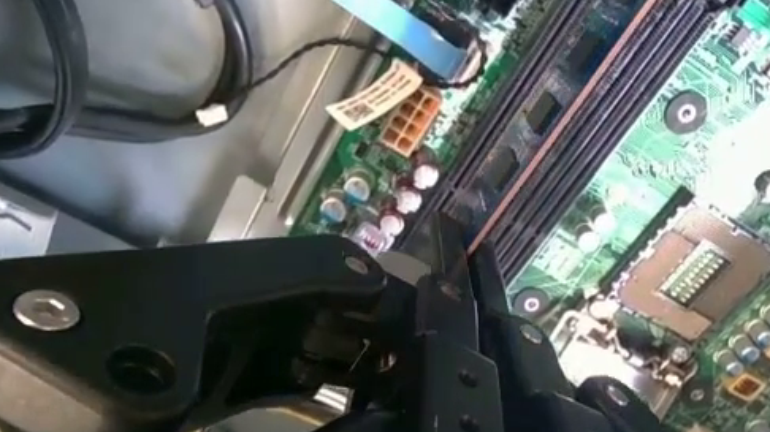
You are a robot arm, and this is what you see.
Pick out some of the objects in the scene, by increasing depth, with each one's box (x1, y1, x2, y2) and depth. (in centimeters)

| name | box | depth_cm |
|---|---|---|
| white paper tag | [326, 60, 423, 131] | 16.1 |
| white paper tag | [195, 104, 230, 128] | 17.6 |

